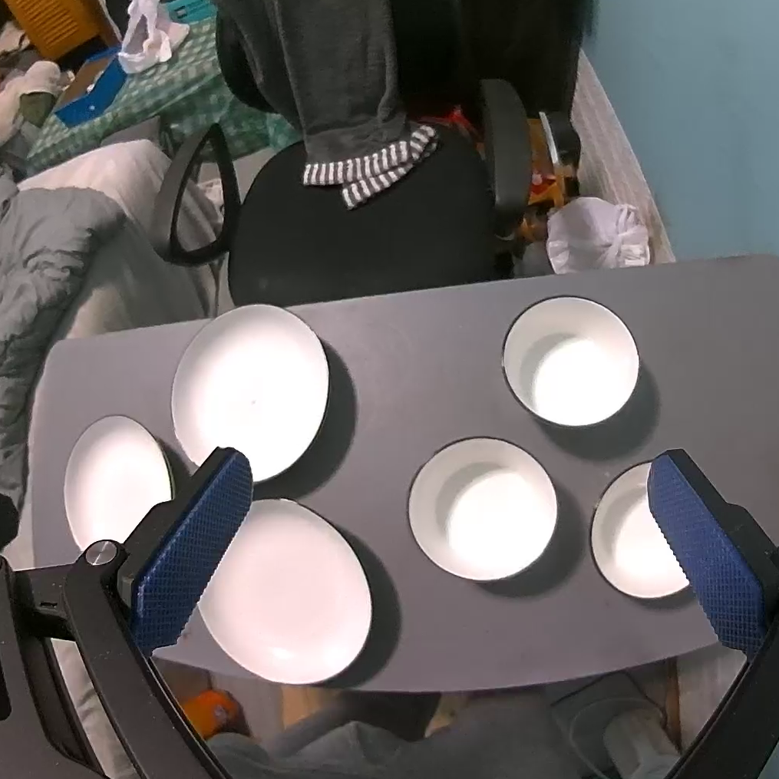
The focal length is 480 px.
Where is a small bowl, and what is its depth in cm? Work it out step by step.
Pixel: (570, 359)
Edges: (525, 407), (616, 316)
Apparent size = sqrt((616 - 525)^2 + (407 - 316)^2) = 129 px
Real size: about 10.7 cm
Depth = focal length * real size / apparent size = 480 * 10.7 / 129 = 39.8 cm
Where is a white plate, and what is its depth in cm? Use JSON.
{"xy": [285, 602], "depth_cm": 35.0}
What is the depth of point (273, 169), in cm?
83.0
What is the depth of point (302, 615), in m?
0.345
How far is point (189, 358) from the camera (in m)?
0.422
